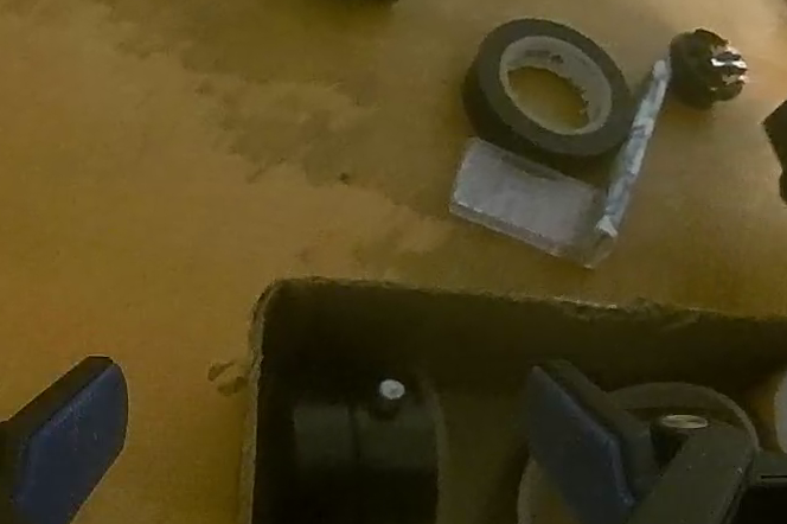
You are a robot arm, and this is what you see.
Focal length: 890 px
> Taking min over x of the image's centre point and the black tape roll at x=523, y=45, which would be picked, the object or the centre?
the centre
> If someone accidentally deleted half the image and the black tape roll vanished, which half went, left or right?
right
